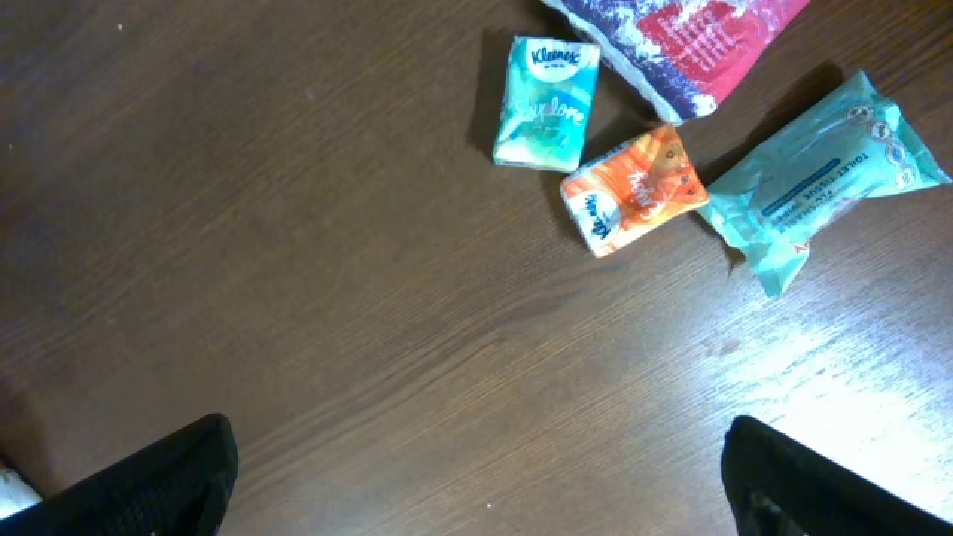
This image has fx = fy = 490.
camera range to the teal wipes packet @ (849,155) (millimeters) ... 269
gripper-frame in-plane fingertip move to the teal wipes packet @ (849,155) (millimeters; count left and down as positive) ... [-211, -16]
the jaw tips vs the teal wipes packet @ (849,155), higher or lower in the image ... lower
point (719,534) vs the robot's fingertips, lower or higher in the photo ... lower
